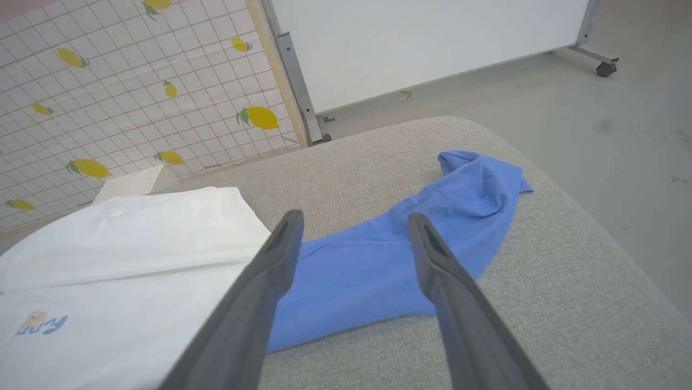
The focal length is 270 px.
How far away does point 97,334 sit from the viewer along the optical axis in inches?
9.44

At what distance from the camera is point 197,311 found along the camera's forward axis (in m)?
0.240

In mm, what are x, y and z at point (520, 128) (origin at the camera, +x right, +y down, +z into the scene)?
(618, -230, 940)

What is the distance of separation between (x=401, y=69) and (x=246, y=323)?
1.094 metres

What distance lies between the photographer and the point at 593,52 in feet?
3.427

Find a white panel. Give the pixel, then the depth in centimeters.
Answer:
[421,43], 95.5 centimeters

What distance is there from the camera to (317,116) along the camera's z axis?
3.686ft

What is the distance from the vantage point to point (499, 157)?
34.4cm

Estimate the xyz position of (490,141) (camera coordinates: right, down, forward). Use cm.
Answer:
(20.1, -7.3, 37.3)

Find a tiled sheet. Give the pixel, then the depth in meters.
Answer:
[108, 98], 0.719 meters

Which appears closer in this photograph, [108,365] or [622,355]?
[622,355]

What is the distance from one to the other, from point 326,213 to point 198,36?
0.664m

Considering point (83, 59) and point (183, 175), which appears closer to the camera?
point (83, 59)

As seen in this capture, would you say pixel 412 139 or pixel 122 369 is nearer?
pixel 122 369

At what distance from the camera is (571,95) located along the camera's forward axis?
1.007 meters

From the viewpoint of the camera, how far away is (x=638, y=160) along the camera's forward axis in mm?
749

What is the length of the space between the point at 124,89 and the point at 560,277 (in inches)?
39.38

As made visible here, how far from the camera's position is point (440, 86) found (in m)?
1.173

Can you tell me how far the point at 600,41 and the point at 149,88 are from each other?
1.909 meters
